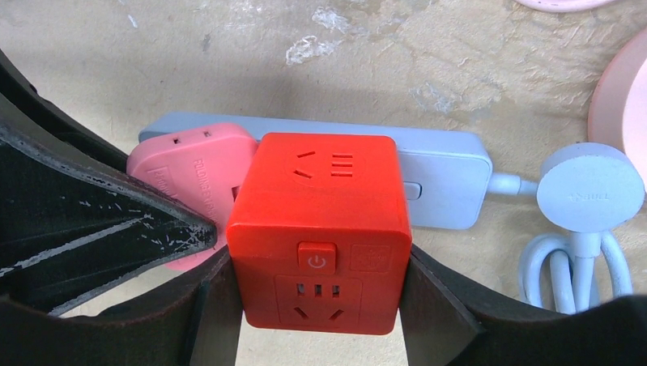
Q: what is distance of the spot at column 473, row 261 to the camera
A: 0.197 m
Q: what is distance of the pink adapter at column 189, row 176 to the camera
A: 0.145 m
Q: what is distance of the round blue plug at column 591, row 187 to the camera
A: 0.142 m
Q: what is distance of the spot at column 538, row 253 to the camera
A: 0.169 m
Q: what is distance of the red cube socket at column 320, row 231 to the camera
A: 0.107 m
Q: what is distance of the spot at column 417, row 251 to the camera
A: 0.124 m
